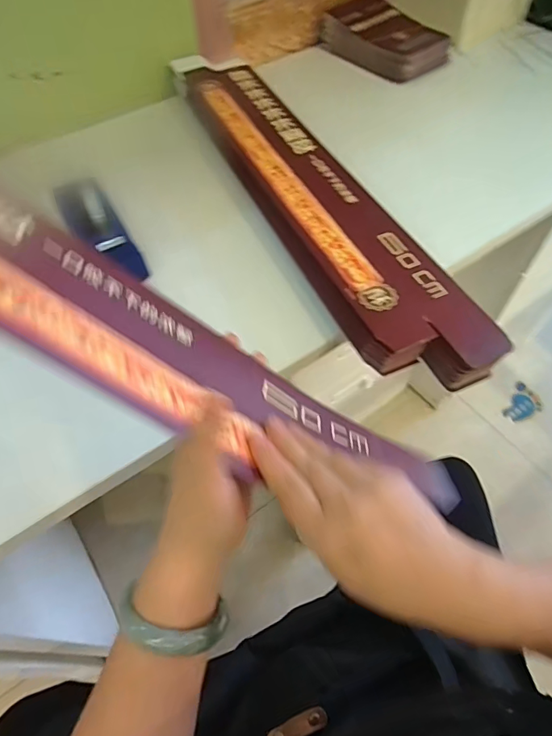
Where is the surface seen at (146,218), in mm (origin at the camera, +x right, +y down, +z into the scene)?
(-175, -202, 613)

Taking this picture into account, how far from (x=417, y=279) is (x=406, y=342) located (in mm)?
87

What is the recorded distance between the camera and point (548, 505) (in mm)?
1195

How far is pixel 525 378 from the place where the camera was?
1.379 metres

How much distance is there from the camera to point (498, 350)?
44.5 centimetres

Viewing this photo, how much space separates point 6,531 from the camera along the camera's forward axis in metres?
0.401

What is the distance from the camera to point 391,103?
851 millimetres

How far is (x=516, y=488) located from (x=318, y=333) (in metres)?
0.993

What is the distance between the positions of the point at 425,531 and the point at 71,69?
862mm

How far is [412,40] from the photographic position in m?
0.838

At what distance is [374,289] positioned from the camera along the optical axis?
0.485 m

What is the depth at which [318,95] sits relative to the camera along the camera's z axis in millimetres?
891

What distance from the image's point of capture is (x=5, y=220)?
28.8cm

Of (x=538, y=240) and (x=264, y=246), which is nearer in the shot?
(x=264, y=246)

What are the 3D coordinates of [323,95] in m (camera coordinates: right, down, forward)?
(0.093, -0.535, 0.888)

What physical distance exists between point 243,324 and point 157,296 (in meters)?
0.208

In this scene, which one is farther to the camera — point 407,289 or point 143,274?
point 143,274

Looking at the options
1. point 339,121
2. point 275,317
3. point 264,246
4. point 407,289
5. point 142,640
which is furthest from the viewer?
point 339,121

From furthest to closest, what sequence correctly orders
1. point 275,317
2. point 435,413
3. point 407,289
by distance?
point 435,413
point 275,317
point 407,289

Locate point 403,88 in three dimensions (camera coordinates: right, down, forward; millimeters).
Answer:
(235, -514, 836)

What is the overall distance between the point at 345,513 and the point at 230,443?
86mm

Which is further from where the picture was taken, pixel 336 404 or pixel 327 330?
pixel 336 404

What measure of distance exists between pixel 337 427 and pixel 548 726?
222 mm
